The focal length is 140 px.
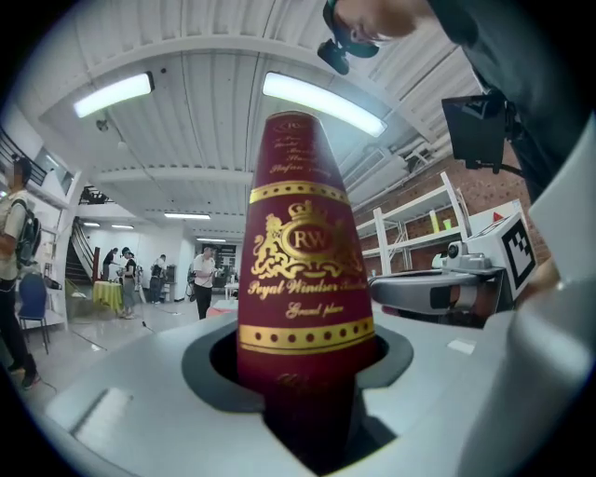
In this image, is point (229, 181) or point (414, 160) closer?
point (414, 160)

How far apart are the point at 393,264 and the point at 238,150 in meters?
3.090

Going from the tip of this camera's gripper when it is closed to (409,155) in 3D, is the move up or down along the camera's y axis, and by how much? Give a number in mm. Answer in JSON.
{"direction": "up", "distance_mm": 1176}

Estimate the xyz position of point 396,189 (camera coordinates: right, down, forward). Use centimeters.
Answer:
(173.6, -84.1, 210.8)

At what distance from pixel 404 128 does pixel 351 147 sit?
0.795 m

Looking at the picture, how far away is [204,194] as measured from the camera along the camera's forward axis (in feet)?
9.267

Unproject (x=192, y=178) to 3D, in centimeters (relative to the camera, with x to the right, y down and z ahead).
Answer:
(-179.3, -100.7, 197.0)

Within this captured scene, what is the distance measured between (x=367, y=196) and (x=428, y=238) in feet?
5.197

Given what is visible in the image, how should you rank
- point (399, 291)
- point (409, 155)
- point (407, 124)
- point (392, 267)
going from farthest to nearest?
1. point (392, 267)
2. point (409, 155)
3. point (407, 124)
4. point (399, 291)

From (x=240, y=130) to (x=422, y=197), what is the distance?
91.16 inches

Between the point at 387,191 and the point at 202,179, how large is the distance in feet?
10.704

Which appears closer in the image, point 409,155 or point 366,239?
point 409,155

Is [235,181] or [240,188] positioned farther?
[240,188]

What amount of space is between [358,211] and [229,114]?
2979mm

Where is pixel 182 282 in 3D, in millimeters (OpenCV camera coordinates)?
(-4149, 1652, 4146)

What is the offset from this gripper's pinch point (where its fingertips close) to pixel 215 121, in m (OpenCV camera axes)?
(-1.010, -1.474, 1.176)

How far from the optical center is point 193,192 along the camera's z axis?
267.8 cm

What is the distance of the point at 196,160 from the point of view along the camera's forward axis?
184.8 centimetres

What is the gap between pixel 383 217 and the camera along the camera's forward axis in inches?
67.89

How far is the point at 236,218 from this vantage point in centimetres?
410.6

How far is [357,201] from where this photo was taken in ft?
9.068

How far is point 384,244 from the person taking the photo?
1.684 m

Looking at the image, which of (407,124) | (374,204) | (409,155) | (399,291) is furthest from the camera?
(374,204)

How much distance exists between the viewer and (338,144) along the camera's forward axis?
1754mm

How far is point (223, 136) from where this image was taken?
1.526 m

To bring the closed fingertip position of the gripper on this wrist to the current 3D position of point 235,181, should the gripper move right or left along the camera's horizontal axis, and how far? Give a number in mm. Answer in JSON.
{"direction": "left", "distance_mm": 1077}

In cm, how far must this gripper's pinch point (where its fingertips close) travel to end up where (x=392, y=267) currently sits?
265.5
